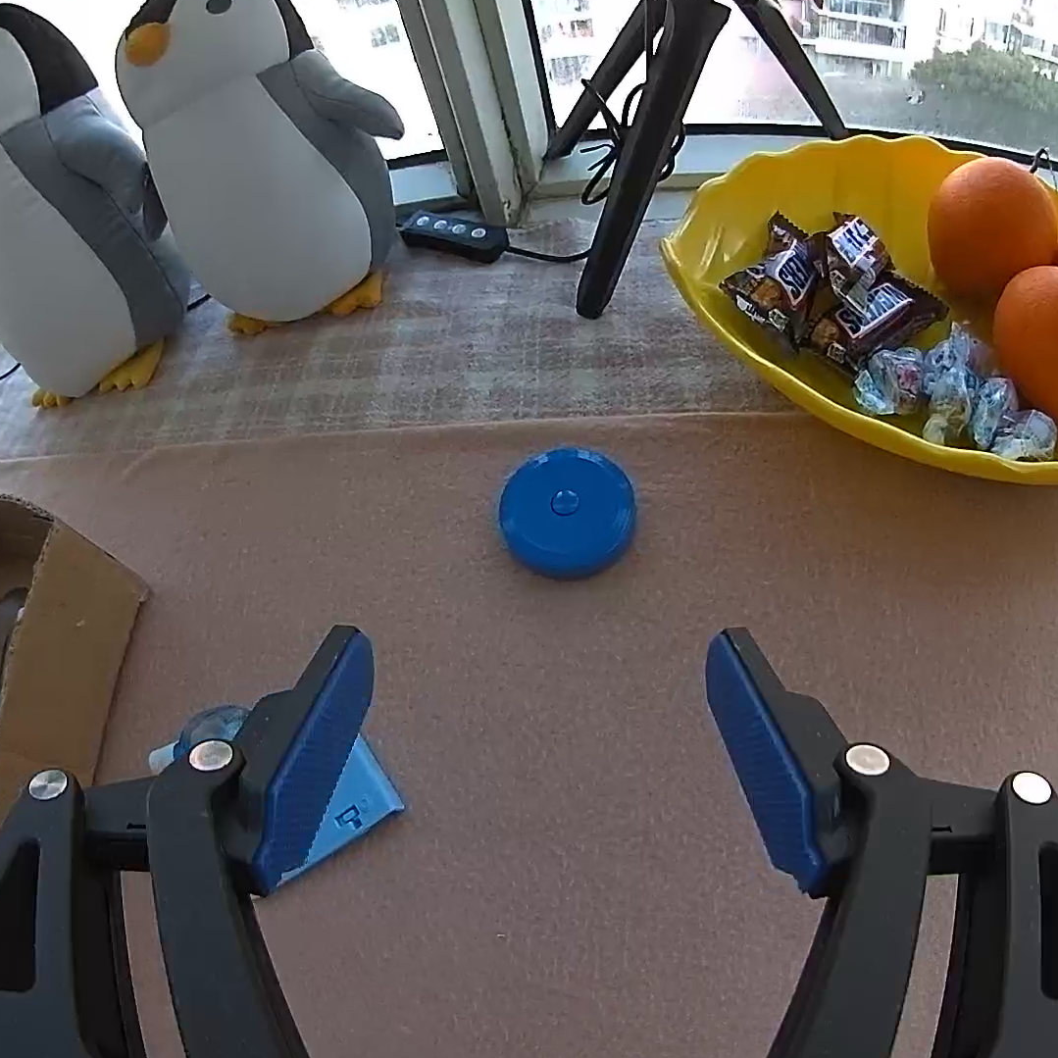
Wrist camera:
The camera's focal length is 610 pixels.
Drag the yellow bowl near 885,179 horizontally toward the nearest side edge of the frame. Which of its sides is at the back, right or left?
left
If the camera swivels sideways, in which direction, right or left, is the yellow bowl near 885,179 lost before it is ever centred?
left
